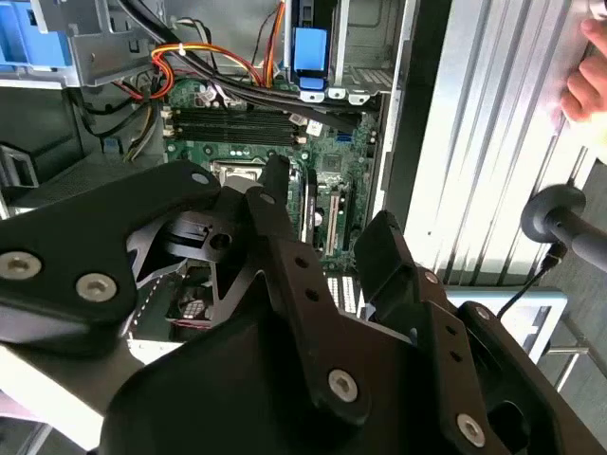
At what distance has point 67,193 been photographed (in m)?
0.356

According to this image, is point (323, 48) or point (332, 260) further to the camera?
point (332, 260)

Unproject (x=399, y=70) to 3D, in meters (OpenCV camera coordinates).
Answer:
(0.067, -0.106, 0.256)

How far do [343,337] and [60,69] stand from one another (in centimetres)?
29.8

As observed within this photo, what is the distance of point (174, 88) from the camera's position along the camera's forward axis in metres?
0.413

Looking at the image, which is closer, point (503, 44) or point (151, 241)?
point (151, 241)

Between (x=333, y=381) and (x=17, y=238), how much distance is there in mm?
60

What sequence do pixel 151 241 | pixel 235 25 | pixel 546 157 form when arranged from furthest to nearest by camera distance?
pixel 546 157
pixel 235 25
pixel 151 241

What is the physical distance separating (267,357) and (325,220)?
417mm

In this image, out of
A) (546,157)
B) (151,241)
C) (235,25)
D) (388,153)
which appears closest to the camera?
(151,241)

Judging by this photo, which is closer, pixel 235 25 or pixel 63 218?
pixel 63 218

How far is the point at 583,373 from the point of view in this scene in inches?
70.21

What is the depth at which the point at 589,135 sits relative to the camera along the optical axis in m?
0.408

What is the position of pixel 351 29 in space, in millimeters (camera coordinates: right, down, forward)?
(51, -205, 390)

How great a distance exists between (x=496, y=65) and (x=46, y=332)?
474mm

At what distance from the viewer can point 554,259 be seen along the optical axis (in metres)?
0.485

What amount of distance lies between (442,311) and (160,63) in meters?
0.357

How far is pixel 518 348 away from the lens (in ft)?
0.355

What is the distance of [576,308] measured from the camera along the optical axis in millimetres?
1719

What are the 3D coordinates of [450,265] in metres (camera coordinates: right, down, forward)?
(0.213, 0.058, 0.539)

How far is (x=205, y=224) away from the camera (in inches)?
3.97

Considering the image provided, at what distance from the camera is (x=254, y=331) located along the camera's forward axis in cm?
7.5

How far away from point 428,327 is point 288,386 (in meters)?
0.044
